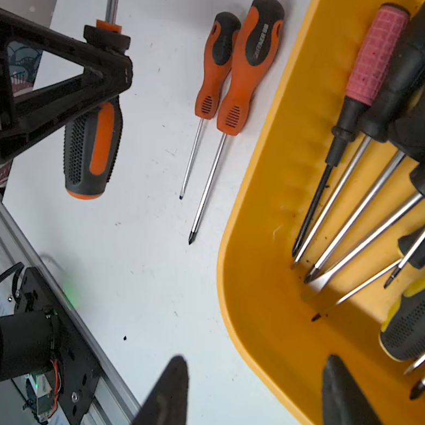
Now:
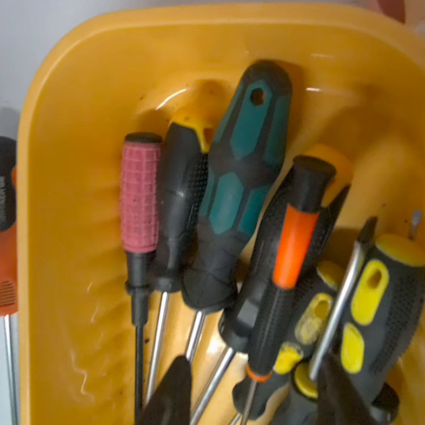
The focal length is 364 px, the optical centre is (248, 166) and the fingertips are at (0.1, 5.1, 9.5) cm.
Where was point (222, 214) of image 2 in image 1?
out of view
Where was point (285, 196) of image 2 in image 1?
out of view
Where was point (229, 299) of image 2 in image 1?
out of view
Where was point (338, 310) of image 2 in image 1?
out of view
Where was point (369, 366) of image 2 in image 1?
out of view
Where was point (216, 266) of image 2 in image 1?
out of view
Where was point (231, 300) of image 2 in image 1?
out of view
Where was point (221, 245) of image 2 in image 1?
out of view
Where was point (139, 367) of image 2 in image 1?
[314, 204]
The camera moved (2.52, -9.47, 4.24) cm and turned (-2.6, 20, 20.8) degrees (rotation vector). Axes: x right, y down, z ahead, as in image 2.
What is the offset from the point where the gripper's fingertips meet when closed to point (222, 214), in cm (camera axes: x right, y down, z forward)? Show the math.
Same point in image 1: out of view, so can't triangulate
Depth by eye ≈ 15.4 cm
Right of the camera = (x − centre x) × depth ÷ focal length = (222 − 248) × 15.4 ÷ 364 = -1.1 cm
Down from the camera = (y − centre y) × depth ÷ focal length = (214 − 166) × 15.4 ÷ 364 = 2.0 cm
Offset = (right, down, depth) − fingertips = (-1.1, 2.0, 15.4) − (0.1, 5.1, 9.5) = (-1.2, -3.1, 5.9) cm
Would the fingertips close on that exact spot? no
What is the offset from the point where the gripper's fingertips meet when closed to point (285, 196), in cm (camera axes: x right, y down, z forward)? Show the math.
Same point in image 1: out of view, so can't triangulate
Depth by eye ≈ 14.2 cm
Right of the camera = (x − centre x) × depth ÷ focal length = (285 − 248) × 14.2 ÷ 364 = 1.4 cm
Down from the camera = (y − centre y) × depth ÷ focal length = (196 − 166) × 14.2 ÷ 364 = 1.2 cm
Offset = (right, down, depth) − fingertips = (1.4, 1.2, 14.2) − (0.1, 5.1, 9.5) = (1.3, -3.9, 4.7) cm
Would the fingertips close on that exact spot? no
